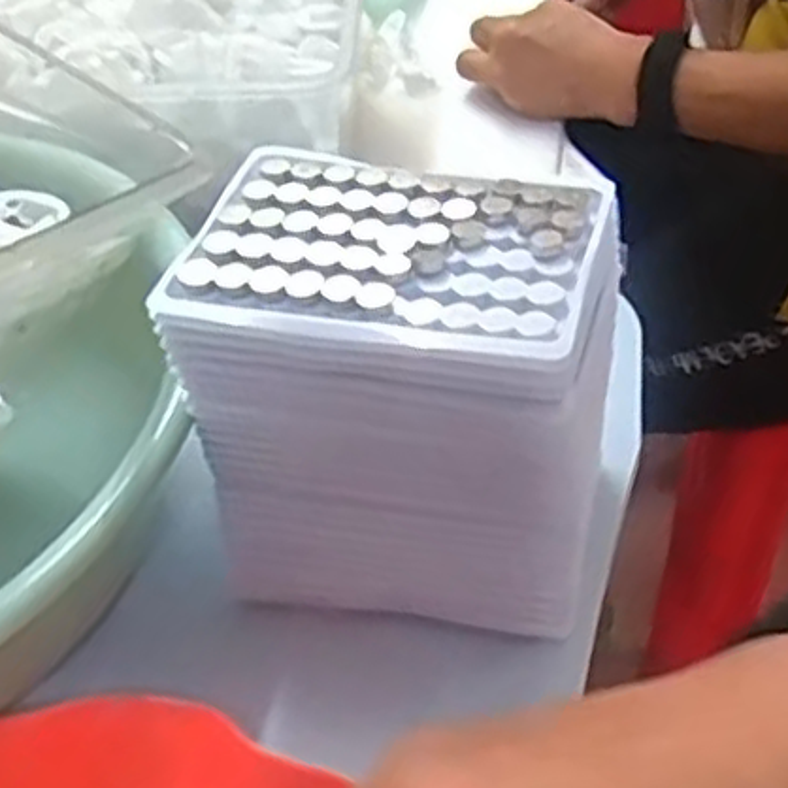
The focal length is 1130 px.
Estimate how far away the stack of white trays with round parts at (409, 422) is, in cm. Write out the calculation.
Opposite edges: (388, 167), (388, 613)
Real size ≈ 16.0 cm
Size in pixels = 613 − 167 = 446 px
Depth = focal length × real size ÷ size in pixels = 1130 × 16.0 ÷ 446 = 40.5 cm
